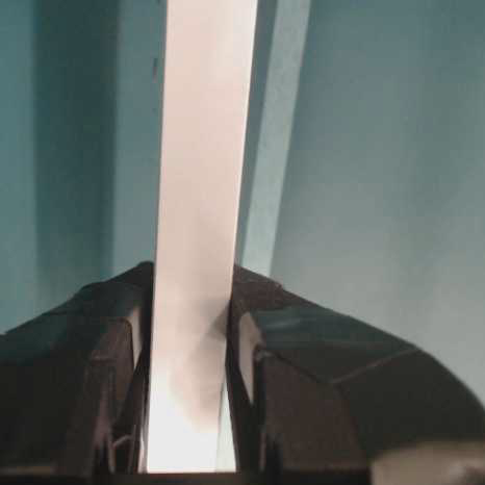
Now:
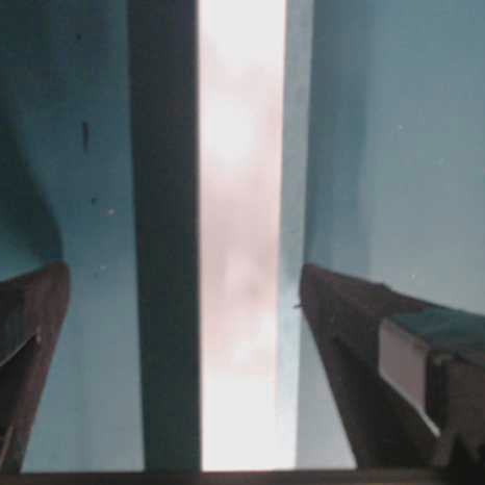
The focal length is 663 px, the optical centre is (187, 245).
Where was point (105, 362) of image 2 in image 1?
[148, 219]
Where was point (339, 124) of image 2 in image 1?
[321, 79]
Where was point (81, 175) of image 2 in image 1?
[148, 93]
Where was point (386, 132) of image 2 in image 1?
[350, 89]
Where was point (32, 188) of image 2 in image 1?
[115, 98]
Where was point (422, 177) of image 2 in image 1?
[369, 121]
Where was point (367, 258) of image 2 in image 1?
[327, 170]
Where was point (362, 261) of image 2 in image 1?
[323, 172]
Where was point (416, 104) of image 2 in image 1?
[372, 73]
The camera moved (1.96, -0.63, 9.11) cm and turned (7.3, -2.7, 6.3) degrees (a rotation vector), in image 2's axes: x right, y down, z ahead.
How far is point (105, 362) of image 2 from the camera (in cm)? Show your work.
In image 1: (148, 219)
Lens distortion: small
Without the rotation = (148, 219) rotated by (-7.3, 2.7, -6.3) degrees = (181, 306)
Parallax in x = 181 − 105 = 76 px
Pixels from centre = 181 − 187 = -6 px
Depth = (focal length × move right − pixels from centre × move ahead) ÷ parallax = (663 × 1.96 − (-6) × 9.11) ÷ 76 = (1299.48 − (-54.66)) ÷ 76 = 1354.14 ÷ 76 = 17.8 cm
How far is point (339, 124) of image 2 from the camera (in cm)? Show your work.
In image 1: (321, 79)
Lens distortion: small
Without the rotation = (321, 79) rotated by (-7.3, 2.7, -6.3) degrees = (336, 150)
Parallax in y = 150 − 124 = 26 px
Pixels from centre = 150 − 245 = -95 px
Depth = (focal length × move down − pixels from centre × move ahead) ÷ parallax = (663 × (-0.63) − (-95) × 9.11) ÷ 26 = (-417.69 − (-865.45)) ÷ 26 = 447.76 ÷ 26 = 17.2 cm
